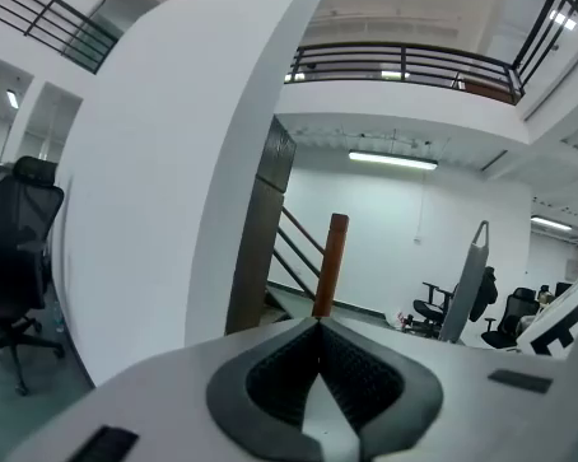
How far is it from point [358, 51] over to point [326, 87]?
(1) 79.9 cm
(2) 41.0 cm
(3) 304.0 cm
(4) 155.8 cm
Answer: (1) 79.9 cm
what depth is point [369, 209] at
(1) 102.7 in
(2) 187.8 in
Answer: (1) 102.7 in
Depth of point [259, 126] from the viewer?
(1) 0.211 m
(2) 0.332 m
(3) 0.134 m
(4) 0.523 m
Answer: (2) 0.332 m
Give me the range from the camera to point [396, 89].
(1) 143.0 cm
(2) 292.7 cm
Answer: (1) 143.0 cm
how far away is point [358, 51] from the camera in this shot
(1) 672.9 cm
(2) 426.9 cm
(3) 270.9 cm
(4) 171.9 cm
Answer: (4) 171.9 cm
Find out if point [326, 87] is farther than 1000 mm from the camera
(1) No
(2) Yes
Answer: (2) Yes
